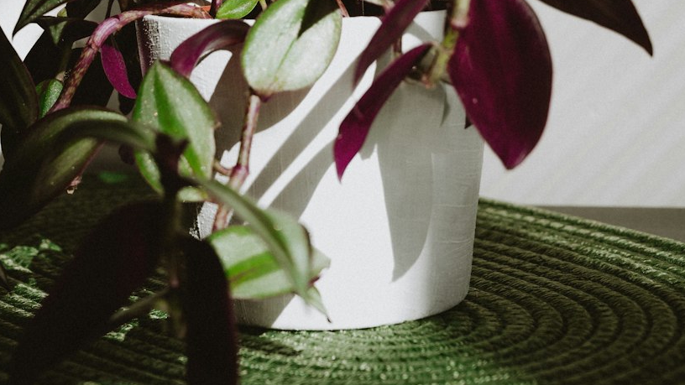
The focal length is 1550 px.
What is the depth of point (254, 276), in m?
0.482
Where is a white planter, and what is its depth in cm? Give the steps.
Position in the image: (376, 191)
Edge pixels: (177, 18), (457, 301)
Apparent span = √((457 − 177)² + (301 − 18)²) = 398 px
True span ≈ 14.3 cm
Depth = focal length × true span ÷ apparent span = 1550 × 14.3 ÷ 398 = 55.7 cm
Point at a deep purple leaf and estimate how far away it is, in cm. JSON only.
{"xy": [206, 351], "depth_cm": 45.5}
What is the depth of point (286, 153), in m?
0.550
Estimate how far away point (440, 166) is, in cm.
56.7
